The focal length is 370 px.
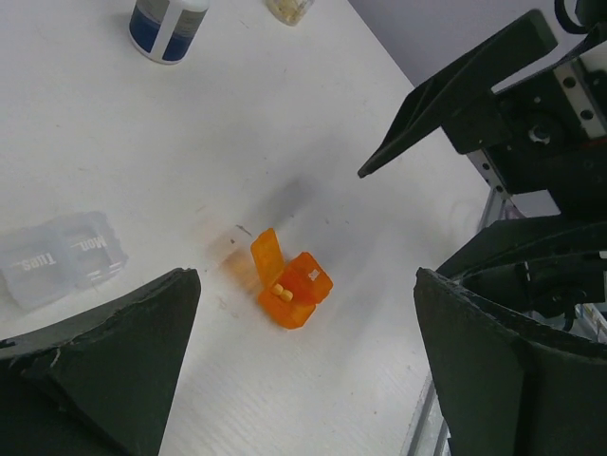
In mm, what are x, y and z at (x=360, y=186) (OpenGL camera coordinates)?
(66, 53, -435)

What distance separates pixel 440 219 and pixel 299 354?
315 millimetres

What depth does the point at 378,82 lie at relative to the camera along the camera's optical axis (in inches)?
22.48

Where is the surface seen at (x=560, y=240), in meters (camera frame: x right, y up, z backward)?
(0.155, -0.005, -0.223)

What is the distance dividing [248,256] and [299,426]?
0.13 metres

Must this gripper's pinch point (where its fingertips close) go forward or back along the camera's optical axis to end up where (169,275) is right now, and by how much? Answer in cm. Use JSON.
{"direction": "back", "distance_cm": 1.9}

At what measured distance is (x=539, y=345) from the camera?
0.241 feet

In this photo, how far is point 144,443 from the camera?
10.4 cm

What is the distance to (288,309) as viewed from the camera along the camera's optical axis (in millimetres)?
284

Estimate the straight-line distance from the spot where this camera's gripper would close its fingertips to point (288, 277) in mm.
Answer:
151

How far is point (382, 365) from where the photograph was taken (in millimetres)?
346

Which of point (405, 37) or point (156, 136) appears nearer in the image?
point (156, 136)

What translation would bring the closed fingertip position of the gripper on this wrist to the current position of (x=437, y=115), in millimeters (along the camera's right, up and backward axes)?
(79, 87, -69)

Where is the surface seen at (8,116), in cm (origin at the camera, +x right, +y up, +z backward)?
(-19.2, 7.5, -23.8)

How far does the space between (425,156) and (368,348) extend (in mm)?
340

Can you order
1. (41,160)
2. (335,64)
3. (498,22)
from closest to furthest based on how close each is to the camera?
(41,160), (335,64), (498,22)

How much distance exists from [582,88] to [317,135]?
27.0cm

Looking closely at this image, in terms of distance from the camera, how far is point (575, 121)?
0.20 metres

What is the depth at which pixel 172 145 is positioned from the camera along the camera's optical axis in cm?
30.4

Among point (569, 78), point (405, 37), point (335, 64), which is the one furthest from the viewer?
point (405, 37)

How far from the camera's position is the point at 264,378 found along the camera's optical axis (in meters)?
0.27

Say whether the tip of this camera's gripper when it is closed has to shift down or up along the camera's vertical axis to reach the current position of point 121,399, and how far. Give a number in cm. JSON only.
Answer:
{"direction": "down", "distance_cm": 2.3}

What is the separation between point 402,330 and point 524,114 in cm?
23.6

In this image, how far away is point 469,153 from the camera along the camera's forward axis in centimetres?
27.4

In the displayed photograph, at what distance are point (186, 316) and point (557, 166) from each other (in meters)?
0.23

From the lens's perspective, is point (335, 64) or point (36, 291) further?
point (335, 64)
